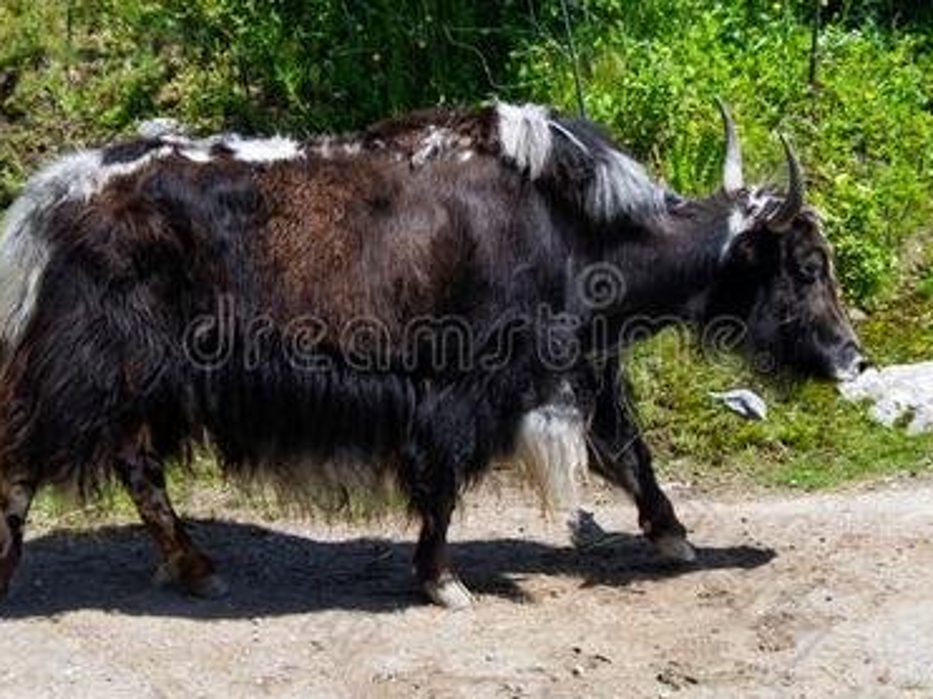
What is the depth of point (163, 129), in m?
9.12
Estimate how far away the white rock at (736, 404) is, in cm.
734.8
